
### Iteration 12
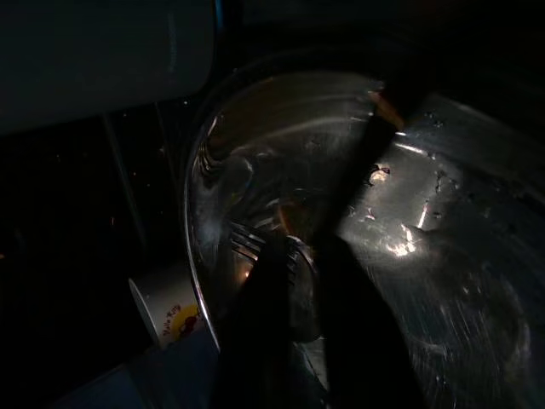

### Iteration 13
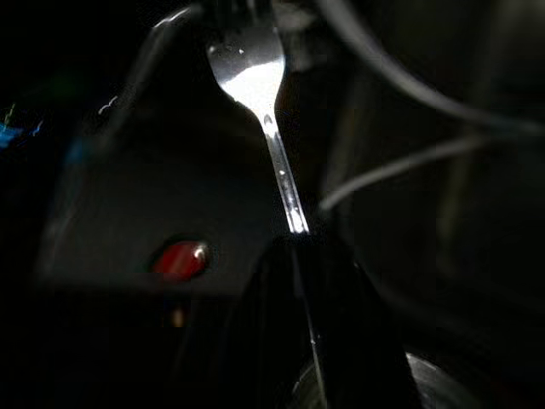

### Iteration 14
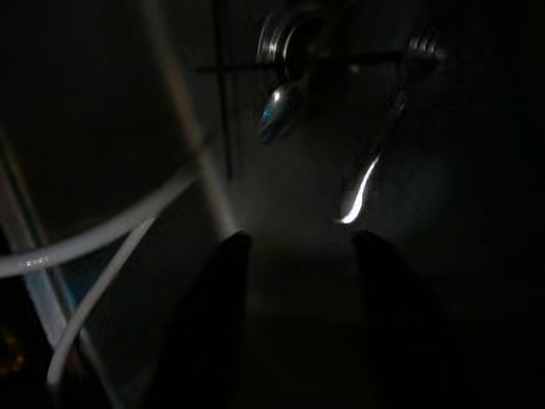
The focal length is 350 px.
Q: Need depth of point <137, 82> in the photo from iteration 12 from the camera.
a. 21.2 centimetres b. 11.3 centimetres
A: a. 21.2 centimetres
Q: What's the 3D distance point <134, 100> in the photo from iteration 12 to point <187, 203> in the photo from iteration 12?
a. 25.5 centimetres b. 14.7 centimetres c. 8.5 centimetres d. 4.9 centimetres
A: c. 8.5 centimetres
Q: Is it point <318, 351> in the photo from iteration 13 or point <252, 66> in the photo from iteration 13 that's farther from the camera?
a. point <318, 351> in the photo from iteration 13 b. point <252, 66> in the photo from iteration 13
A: b. point <252, 66> in the photo from iteration 13
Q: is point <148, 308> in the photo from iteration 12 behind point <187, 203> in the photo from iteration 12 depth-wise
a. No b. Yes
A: b. Yes
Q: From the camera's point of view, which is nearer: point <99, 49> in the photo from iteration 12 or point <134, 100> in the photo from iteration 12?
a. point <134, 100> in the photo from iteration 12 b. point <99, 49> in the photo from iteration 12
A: b. point <99, 49> in the photo from iteration 12
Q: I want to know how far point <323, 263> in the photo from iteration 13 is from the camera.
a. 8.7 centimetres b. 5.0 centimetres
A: a. 8.7 centimetres
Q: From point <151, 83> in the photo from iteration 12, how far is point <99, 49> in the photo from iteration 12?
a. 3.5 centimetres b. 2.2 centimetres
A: a. 3.5 centimetres
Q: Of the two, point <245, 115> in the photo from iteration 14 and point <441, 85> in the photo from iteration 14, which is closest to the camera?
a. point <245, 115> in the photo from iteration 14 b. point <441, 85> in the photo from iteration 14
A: b. point <441, 85> in the photo from iteration 14
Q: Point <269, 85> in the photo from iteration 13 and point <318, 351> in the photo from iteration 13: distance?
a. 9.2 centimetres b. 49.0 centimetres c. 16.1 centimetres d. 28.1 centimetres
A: a. 9.2 centimetres
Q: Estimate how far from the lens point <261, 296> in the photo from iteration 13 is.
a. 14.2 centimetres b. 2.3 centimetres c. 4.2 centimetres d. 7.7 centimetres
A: d. 7.7 centimetres
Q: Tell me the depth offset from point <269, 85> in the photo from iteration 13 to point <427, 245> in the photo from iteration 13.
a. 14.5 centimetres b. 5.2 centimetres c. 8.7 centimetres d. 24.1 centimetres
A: d. 24.1 centimetres
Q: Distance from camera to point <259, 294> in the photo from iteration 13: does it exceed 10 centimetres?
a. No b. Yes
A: a. No
